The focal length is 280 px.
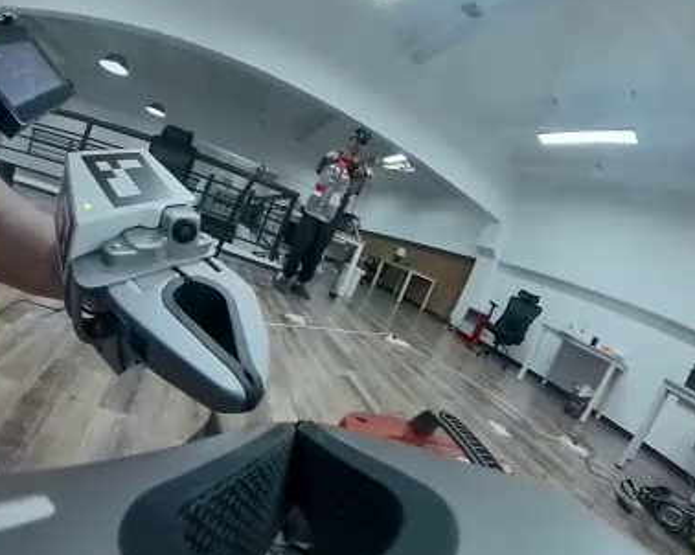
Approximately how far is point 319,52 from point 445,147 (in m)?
2.299

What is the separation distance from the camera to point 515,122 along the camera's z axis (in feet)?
12.817

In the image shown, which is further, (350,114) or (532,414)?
(350,114)

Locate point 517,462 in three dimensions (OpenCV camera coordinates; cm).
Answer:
(90.5, 91.8, 118.3)

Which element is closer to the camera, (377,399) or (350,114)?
(377,399)

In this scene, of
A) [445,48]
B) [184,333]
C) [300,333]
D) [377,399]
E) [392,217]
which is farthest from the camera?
[392,217]

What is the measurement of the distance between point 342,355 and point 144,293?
155.6cm

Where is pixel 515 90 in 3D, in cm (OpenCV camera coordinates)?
(241.4, -257.0, 329.0)

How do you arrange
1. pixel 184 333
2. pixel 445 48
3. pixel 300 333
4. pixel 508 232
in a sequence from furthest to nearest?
pixel 508 232 → pixel 445 48 → pixel 300 333 → pixel 184 333

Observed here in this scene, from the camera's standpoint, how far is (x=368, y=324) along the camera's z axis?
2.667 meters

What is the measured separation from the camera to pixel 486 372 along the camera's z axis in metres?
2.840

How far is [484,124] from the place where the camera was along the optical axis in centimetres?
430.8

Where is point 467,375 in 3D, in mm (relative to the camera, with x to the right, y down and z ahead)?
(1108, 871, 2393)

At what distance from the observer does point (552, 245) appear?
423.1 centimetres

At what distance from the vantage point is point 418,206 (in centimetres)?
619.3

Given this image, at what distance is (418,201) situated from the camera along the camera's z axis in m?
6.173

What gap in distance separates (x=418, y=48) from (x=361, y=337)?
381.4cm

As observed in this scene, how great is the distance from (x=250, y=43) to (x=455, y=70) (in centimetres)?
276.0

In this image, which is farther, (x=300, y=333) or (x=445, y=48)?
(x=445, y=48)

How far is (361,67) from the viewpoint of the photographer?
3.207 m

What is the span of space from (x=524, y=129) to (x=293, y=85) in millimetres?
3642

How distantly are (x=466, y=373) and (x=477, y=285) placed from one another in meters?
3.207

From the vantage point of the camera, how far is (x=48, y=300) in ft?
2.366
